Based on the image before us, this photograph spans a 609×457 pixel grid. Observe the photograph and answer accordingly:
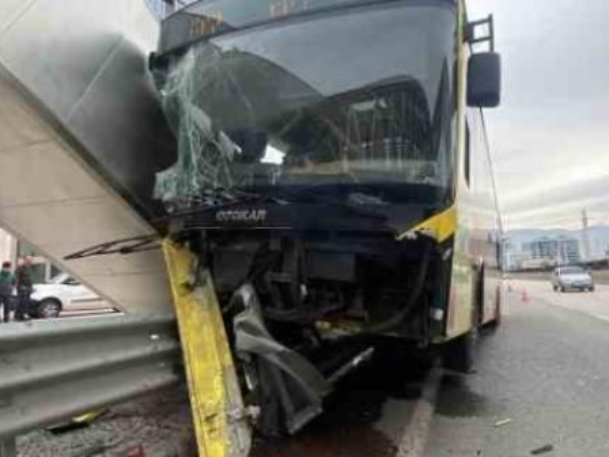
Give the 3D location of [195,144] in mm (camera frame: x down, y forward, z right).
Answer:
(-546, 3765, -714)

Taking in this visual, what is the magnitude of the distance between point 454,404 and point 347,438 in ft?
4.86

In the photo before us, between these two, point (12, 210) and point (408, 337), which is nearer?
point (408, 337)

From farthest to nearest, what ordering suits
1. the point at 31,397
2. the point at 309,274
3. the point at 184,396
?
the point at 184,396 > the point at 309,274 > the point at 31,397

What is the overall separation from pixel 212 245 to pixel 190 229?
0.70ft

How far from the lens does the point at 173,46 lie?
411 centimetres

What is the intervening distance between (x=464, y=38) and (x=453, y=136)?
31.5 inches

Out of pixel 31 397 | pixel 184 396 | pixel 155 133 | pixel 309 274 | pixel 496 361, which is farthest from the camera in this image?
pixel 496 361

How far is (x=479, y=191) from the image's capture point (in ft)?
18.8

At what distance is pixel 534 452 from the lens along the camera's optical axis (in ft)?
11.9

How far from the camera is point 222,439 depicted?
2.93 metres

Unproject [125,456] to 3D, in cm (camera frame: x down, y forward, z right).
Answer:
(123, 313, -97)

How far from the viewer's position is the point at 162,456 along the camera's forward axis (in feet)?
11.1

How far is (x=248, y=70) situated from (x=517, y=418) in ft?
10.9

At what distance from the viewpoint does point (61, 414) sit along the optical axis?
2251mm

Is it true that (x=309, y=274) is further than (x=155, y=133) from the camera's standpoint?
No

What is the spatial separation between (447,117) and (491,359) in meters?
4.79

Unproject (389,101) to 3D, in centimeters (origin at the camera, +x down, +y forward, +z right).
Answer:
(-78, 353, 52)

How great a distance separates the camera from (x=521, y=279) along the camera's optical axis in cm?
6913

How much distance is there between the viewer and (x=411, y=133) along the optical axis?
3.49 meters

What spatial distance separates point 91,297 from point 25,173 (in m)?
17.1

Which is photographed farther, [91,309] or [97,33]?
[91,309]

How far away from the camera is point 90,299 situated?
64.9ft
